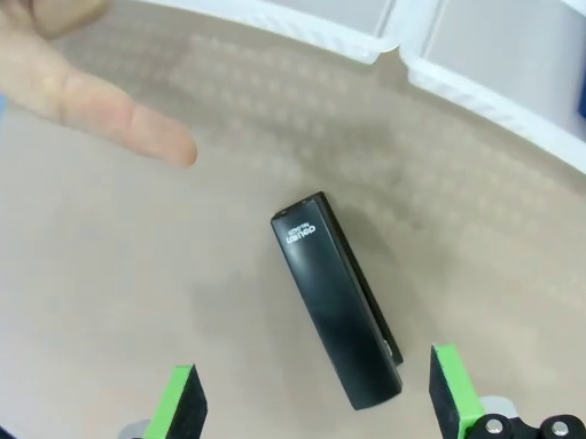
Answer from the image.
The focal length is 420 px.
**How far away from the viewer does the spot at (554, 114) sit, in mm?**
Roughly 218 mm

**camera to the black stapler at (338, 315) distance pls
Use mm.**
Roughly 204 mm

**please estimate depth for the spot at (373, 71)
Use mm.**
Roughly 233 mm

**The spot at (533, 390) — depth, in mm?**
Roughly 242 mm

**How far is the black stapler at (338, 315) from the spot at (554, 114), in mm?**
Roughly 181 mm

**Compute the depth of the spot at (475, 204) in camera coordinates. Use mm.**
Roughly 235 mm

**Range to the spot at (487, 290), in mm?**
Roughly 239 mm

